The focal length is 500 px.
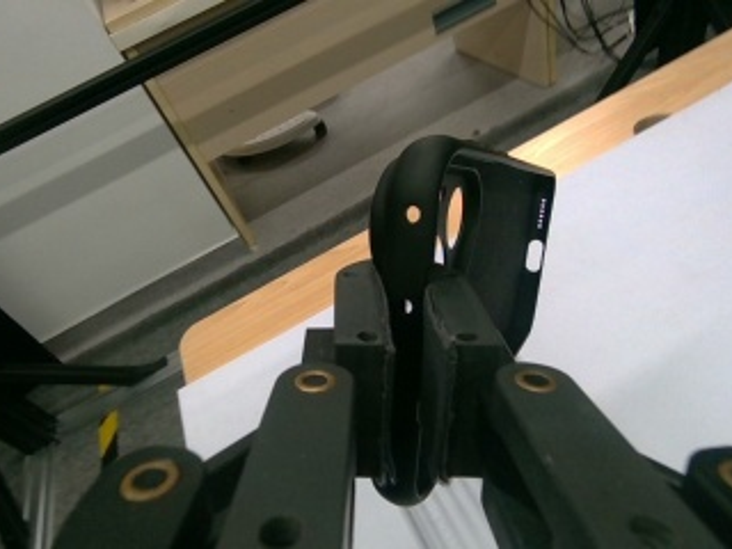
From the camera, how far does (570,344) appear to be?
1.202 ft

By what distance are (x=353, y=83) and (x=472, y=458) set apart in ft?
4.882

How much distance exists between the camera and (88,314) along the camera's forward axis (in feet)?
4.847

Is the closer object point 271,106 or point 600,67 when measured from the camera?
point 271,106

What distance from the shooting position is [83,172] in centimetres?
123.7

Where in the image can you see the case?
[456, 243]

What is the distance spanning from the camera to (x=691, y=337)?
344 mm

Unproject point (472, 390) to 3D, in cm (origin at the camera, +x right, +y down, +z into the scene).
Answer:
(1.7, 1.8, 7.9)

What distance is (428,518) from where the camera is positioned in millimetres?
311

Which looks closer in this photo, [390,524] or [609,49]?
[390,524]

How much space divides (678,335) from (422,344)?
0.325 metres

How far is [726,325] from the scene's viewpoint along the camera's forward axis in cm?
34.2

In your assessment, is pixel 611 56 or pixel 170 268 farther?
pixel 611 56

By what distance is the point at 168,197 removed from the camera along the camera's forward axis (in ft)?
4.508

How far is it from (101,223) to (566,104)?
1.473 m

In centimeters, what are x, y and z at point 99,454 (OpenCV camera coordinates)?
(-67.4, 45.4, 122.2)

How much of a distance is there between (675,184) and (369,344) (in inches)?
18.10

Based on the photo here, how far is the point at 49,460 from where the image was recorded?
4.095ft
